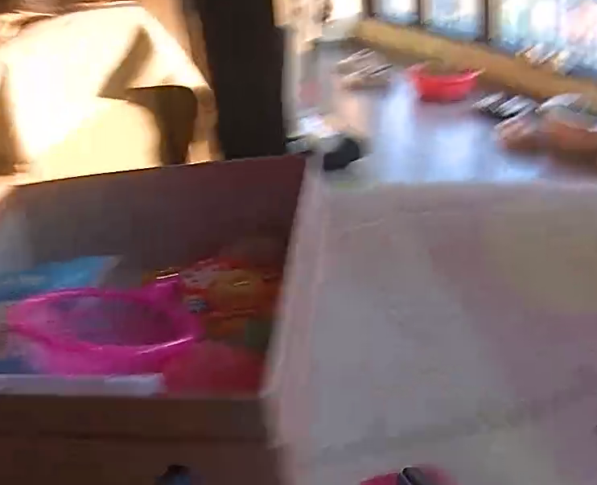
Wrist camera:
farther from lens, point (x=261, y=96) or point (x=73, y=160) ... point (x=261, y=96)
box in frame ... Yep
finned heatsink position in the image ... Finned heatsink not visible
